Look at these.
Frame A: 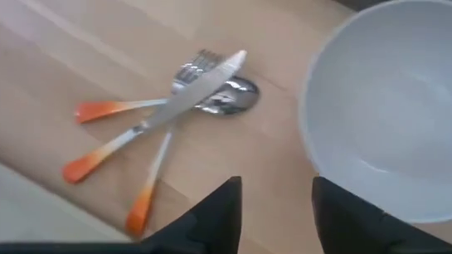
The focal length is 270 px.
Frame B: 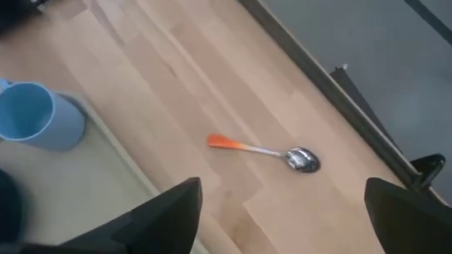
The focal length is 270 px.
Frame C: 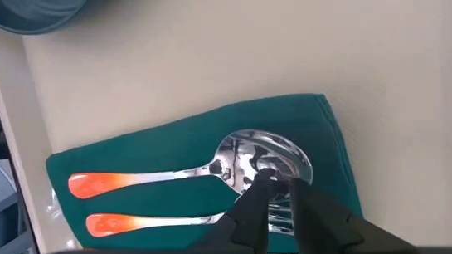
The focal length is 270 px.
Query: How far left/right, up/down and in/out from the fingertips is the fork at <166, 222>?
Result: 7.3 cm to the left, 6.2 cm down, 6.5 cm forward.
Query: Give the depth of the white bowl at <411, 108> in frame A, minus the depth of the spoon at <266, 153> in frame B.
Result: -22.4 cm.
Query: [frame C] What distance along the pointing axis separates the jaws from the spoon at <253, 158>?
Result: 4.0 cm.
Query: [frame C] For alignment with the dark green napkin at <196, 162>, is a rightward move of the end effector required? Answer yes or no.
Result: No.
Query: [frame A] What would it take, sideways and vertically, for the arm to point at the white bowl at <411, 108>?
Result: 13.4 cm to the right, 0.4 cm up.
